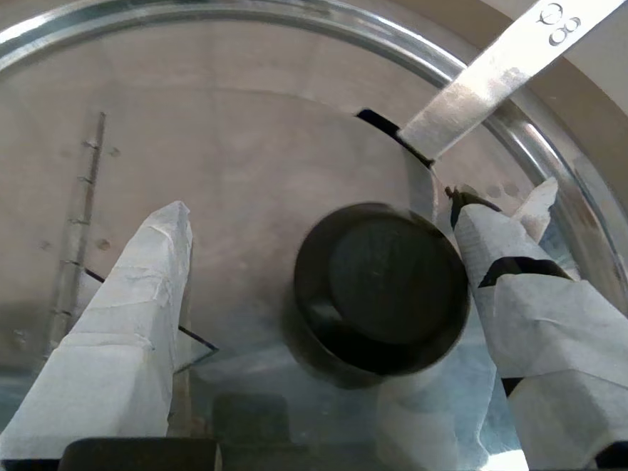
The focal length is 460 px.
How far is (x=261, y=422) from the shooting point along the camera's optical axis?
0.11 m

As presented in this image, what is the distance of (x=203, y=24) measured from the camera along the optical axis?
171mm

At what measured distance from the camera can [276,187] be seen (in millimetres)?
152

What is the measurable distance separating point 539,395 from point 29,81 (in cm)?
17.2

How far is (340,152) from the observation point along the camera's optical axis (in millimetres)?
162

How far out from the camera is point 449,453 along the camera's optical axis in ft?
0.39

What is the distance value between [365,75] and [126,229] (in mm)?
105

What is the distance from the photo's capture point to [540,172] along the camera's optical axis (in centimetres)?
17.1

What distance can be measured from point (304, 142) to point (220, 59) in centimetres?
4.6

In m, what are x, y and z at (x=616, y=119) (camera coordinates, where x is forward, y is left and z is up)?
(0.191, -0.122, 0.047)

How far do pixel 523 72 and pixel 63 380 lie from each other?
14.5cm

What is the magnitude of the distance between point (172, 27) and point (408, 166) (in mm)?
101

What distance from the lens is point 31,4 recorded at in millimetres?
154

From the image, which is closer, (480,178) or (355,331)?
(355,331)

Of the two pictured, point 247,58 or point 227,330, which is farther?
point 247,58

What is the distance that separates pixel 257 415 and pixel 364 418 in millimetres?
28

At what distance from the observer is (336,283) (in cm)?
10.6

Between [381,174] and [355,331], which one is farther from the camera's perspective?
[381,174]

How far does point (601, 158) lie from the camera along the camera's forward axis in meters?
0.18

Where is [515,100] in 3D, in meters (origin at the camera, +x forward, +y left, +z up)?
(0.175, -0.075, 0.050)

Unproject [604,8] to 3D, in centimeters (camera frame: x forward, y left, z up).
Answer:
(12.7, -7.8, 6.1)
